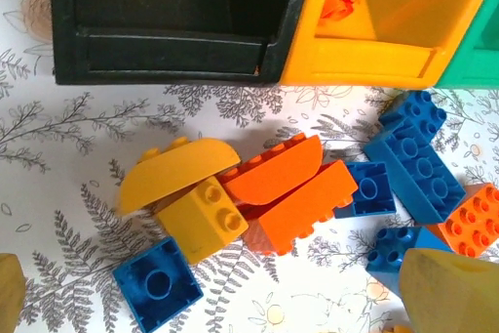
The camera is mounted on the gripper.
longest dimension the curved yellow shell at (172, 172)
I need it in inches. 2.3 inches
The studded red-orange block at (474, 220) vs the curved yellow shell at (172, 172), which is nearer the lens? the curved yellow shell
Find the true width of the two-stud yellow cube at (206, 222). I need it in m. 0.033 meters
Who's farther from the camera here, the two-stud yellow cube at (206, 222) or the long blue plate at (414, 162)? the long blue plate
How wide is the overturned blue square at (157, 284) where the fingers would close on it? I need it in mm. 31 millimeters
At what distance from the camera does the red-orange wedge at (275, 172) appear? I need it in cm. 19.8 centimeters
